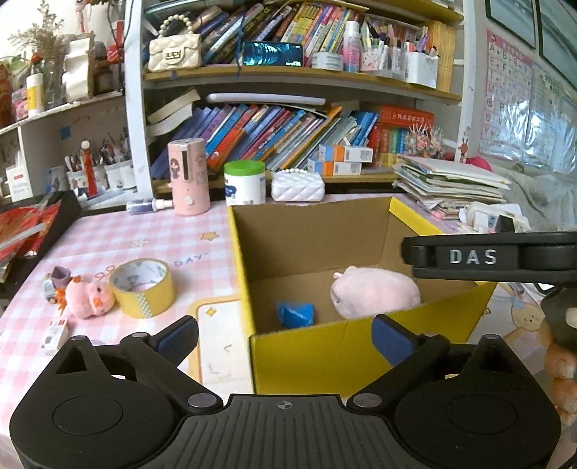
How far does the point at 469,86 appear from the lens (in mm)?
672

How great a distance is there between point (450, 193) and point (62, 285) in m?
0.810

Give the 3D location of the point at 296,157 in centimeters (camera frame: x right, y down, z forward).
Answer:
(2.3, -21.6, 76.9)

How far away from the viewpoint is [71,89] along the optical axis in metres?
0.420

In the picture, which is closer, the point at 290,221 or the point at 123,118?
the point at 290,221

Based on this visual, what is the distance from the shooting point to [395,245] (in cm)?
40.1

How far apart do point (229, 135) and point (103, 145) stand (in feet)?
1.504

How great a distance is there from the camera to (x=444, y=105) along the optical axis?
799mm

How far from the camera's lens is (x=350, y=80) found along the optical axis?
663 millimetres

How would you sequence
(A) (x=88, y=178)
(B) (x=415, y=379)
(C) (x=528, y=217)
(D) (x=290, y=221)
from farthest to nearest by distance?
1. (C) (x=528, y=217)
2. (A) (x=88, y=178)
3. (D) (x=290, y=221)
4. (B) (x=415, y=379)

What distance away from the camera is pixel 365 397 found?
0.060 meters

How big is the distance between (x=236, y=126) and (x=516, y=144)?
5.123ft

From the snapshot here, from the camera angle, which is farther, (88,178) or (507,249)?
(88,178)

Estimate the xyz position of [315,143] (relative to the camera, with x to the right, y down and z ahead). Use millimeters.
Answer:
(75, -256, 764)

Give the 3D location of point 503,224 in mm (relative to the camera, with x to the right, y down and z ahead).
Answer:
(496, -32, 513)

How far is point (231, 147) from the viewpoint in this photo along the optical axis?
2.296 ft

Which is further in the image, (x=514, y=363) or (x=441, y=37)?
(x=441, y=37)

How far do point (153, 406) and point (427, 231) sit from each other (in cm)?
34.5

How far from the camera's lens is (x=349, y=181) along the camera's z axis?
0.764 metres

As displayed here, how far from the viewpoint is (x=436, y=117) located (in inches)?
33.42

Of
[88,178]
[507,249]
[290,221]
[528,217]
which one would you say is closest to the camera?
[507,249]

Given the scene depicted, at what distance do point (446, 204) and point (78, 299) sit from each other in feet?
2.514

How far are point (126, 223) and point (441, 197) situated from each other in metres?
0.751
